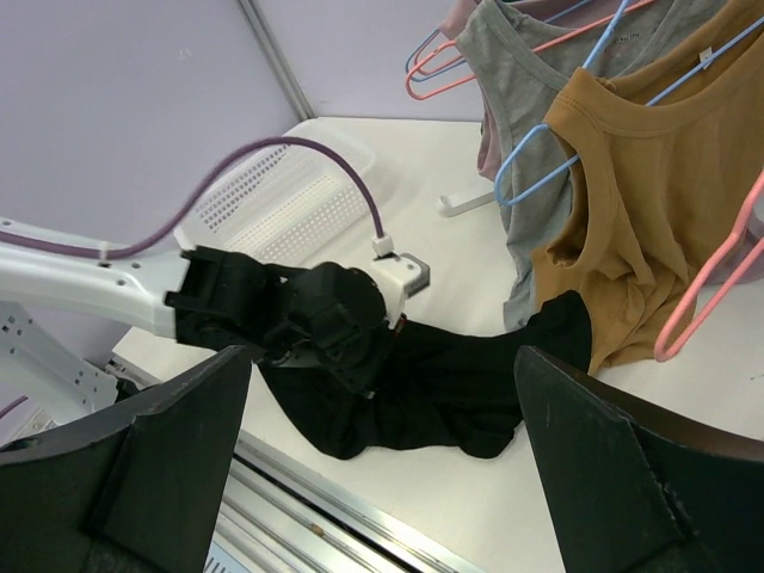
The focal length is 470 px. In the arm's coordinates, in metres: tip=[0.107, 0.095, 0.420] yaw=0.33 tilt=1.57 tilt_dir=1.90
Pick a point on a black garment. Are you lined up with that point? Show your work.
Black garment: pixel (447, 393)
Going straight down, the gripper lands at: (524, 572)
Gap right in the image ≈ -0.051 m
Gap up in the image ≈ 0.180 m
Image right, in the arm's axes = (cos(yaw), sin(yaw)) = (cos(0.33), sin(0.33)) = (0.946, 0.324)
Image up, in the arm's axes = (-sin(yaw), cos(yaw)) = (-0.324, 0.946)
Move = gap right × image right + gap up × image up = -0.051 × (0.946, 0.324) + 0.180 × (-0.324, 0.946) = (-0.107, 0.154) m
Goal = tip + move = (0.107, 0.095) + (-0.107, 0.154) = (0.000, 0.249) m
Distance to move = √((-0.107)² + 0.154²) = 0.188 m
Lined up (within 0.02 m)? 0.188 ≥ 0.02, so no
